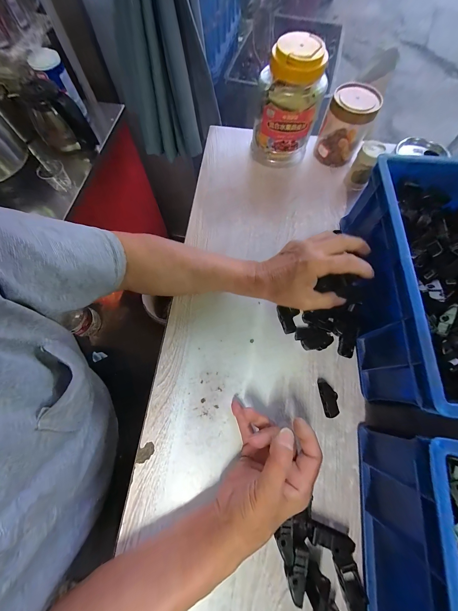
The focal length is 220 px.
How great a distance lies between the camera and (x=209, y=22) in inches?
28.73

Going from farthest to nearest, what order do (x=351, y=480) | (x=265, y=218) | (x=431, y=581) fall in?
(x=265, y=218) > (x=351, y=480) > (x=431, y=581)

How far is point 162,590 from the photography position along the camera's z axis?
0.689 feet

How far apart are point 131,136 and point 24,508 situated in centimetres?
77.6

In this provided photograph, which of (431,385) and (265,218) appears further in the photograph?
(265,218)

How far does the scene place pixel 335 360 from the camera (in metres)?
0.345

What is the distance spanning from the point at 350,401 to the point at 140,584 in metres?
0.310

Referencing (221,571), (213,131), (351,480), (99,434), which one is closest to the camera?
(221,571)

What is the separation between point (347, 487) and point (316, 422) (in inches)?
3.16

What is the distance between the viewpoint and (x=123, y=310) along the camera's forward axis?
3.799 feet

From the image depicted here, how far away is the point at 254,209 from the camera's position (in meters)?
0.438

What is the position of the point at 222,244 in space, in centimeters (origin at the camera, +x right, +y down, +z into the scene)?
(-1.3, -11.6, 42.9)

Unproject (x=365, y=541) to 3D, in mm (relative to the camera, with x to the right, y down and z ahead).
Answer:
(161, 278, 264)

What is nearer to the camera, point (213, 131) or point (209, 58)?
point (213, 131)

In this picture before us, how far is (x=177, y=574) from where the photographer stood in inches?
8.43

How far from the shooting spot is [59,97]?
1.492 feet

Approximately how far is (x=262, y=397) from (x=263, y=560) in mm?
177

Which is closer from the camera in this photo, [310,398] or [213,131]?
[310,398]

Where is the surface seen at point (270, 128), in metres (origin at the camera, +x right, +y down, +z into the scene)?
(0.077, -0.331, 0.419)

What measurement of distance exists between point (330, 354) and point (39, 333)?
1.230ft

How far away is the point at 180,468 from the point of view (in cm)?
29.4

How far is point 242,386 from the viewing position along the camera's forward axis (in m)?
0.332

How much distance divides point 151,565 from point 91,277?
31.0cm
